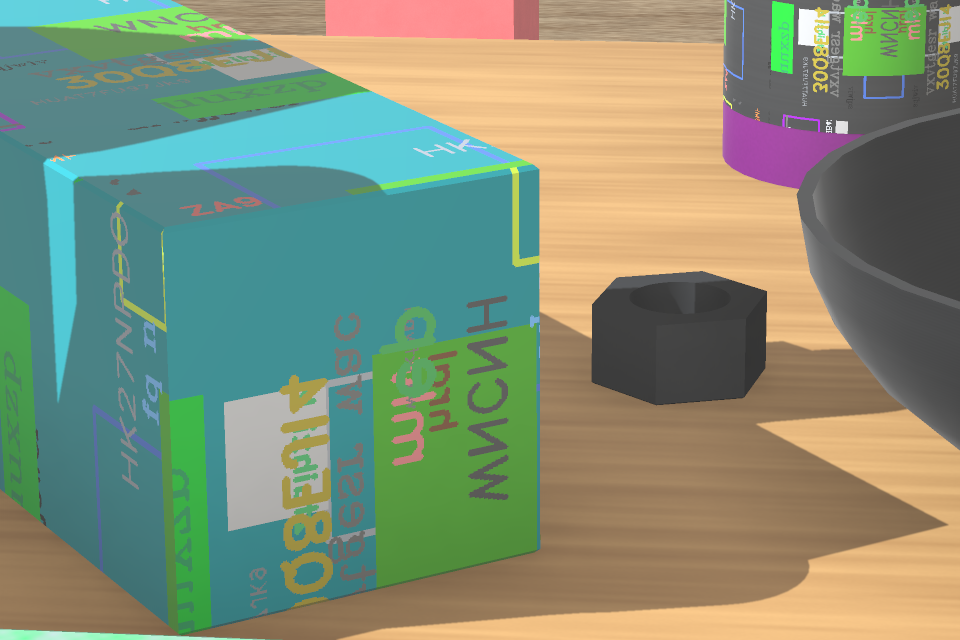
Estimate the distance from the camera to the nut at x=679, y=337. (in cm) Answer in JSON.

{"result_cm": 67}

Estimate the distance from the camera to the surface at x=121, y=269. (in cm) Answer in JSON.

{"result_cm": 56}

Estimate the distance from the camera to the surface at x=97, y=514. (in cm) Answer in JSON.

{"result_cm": 59}

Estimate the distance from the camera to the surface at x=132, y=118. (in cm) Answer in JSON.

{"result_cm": 61}

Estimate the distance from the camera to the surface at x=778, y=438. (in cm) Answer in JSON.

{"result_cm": 65}

